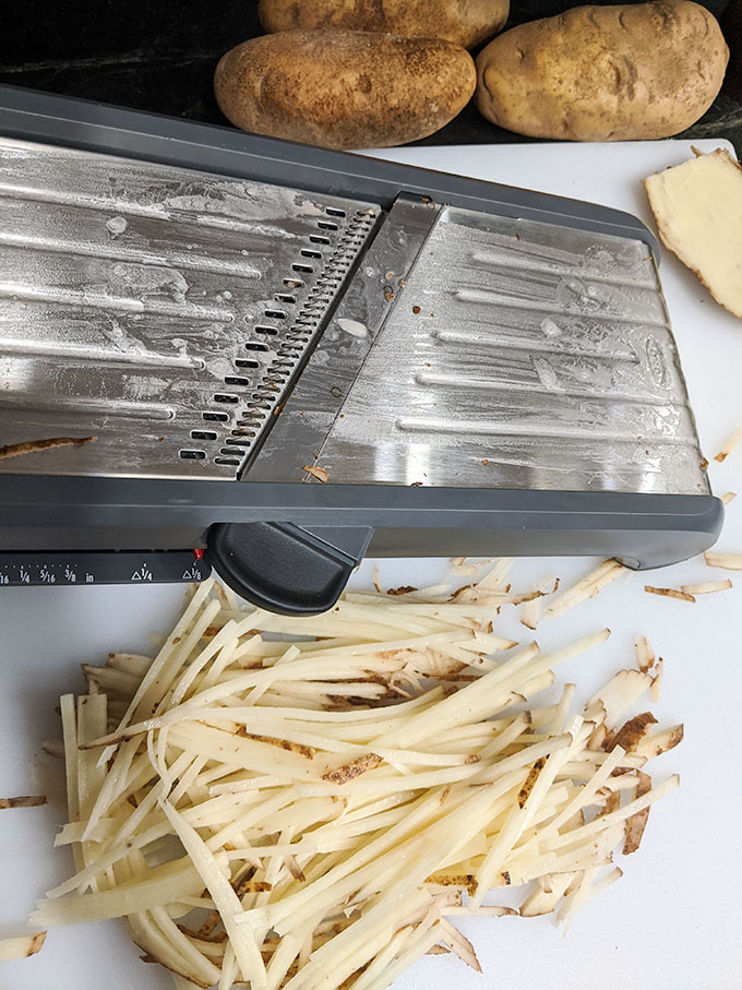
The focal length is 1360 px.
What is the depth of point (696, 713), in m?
0.57
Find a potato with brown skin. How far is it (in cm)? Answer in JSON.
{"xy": [343, 87], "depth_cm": 58.1}
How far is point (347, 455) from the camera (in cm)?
47.6
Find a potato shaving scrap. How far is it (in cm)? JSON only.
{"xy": [586, 587], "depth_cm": 57.2}
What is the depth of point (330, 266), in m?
0.49
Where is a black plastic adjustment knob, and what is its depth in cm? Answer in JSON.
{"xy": [286, 563], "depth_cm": 46.8}
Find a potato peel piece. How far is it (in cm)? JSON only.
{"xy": [621, 692], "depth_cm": 56.4}
